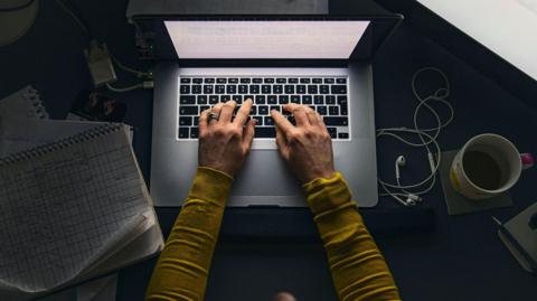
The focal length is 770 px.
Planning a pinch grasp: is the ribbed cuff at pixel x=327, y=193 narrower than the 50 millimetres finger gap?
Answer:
No
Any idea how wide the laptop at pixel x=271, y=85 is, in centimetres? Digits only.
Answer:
36.4
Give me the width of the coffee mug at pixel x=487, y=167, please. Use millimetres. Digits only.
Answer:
97
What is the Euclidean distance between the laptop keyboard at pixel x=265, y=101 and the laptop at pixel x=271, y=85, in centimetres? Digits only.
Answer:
2.8
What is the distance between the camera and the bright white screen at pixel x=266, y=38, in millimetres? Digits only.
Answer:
1200
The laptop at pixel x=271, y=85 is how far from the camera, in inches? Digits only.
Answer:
50.3
